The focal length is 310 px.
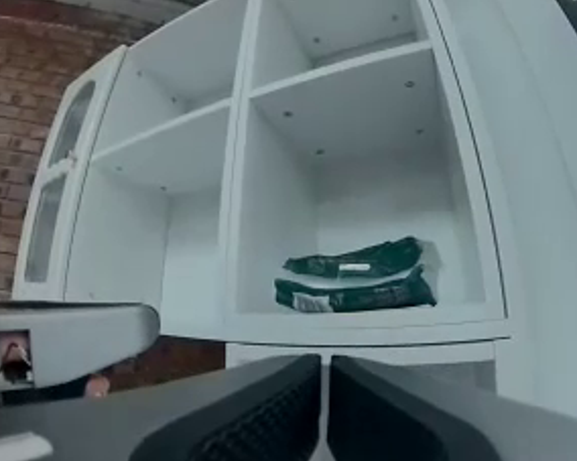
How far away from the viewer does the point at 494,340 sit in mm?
215

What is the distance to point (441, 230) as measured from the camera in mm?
457

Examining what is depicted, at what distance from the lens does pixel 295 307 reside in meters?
0.305

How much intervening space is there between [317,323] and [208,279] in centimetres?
42.4

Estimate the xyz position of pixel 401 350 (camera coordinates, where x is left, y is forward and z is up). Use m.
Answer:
(-0.096, 0.248, -0.106)

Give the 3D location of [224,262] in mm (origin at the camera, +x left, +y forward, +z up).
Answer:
(75, 358, -38)

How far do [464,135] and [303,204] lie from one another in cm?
30.8

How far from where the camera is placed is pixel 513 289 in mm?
215

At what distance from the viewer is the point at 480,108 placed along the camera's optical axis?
0.256 metres

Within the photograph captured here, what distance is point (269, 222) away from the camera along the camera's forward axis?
16.54 inches

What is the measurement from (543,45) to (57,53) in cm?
156.9

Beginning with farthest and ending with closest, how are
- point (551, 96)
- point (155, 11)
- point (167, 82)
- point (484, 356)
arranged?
point (155, 11) > point (167, 82) > point (551, 96) > point (484, 356)

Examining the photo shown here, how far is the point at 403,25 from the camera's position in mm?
544

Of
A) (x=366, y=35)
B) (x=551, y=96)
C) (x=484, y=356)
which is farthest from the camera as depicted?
(x=366, y=35)

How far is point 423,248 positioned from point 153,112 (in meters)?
0.748

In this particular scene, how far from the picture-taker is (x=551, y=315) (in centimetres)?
32.7

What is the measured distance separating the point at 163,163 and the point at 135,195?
0.489 feet

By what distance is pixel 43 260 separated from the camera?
2.056 ft

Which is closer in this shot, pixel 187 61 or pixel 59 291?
pixel 59 291

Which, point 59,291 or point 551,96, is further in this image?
point 59,291

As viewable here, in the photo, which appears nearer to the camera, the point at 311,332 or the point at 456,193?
the point at 311,332

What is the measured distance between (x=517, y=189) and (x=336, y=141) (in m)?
0.306

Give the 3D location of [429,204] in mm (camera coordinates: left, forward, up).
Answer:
(-235, 475, 42)
